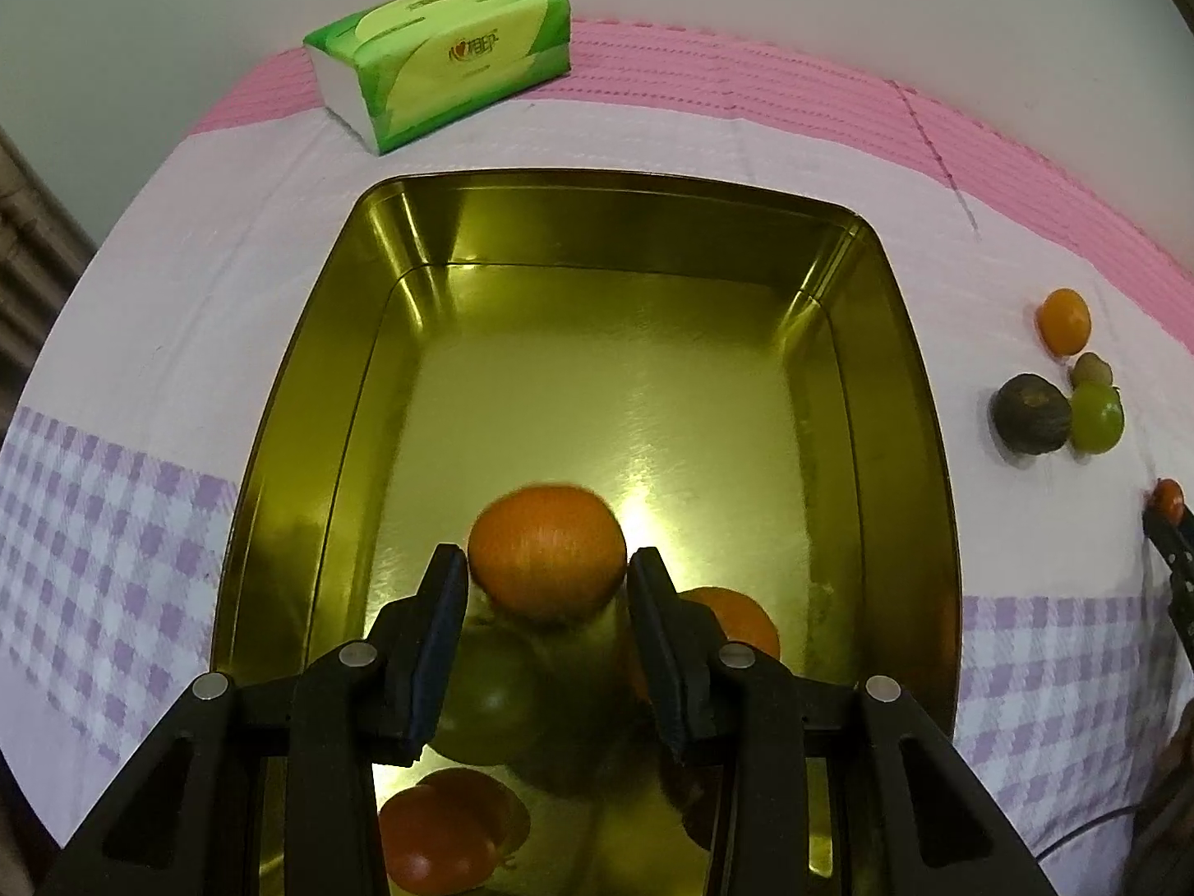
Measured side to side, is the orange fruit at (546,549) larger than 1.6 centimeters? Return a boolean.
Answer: True
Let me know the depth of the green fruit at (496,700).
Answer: 10.3 centimeters
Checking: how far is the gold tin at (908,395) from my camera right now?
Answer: 11.4 centimeters
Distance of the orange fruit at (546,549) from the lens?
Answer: 10.1 centimeters
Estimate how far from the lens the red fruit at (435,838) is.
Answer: 9.1 centimeters
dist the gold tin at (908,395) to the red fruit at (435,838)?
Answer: 17.1 centimeters
